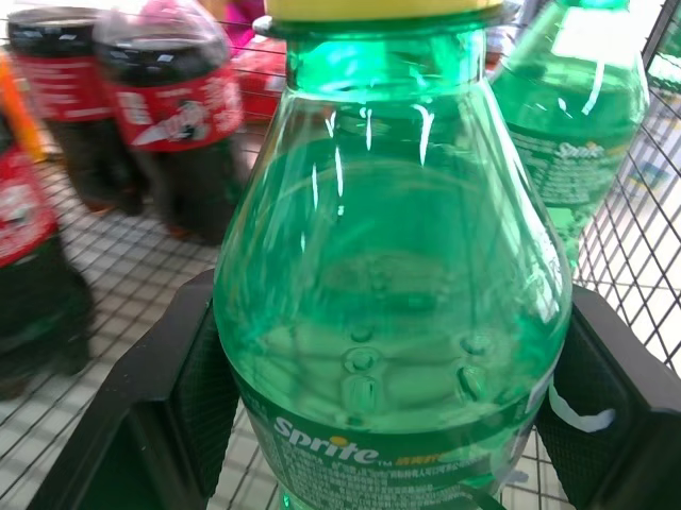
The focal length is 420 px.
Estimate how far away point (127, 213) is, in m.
0.28
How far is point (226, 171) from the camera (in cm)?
23.9
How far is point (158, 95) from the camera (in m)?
0.20
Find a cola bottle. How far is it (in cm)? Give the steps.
Location: (176, 133)
Opposite edges: (124, 135), (240, 104)
Span in pixels = √((240 - 124)² + (135 - 104)²) = 120 px
True span ≈ 6.2 cm
Depth = focal length · true span / span in pixels = 420 · 6.2 / 120 = 21.7 cm
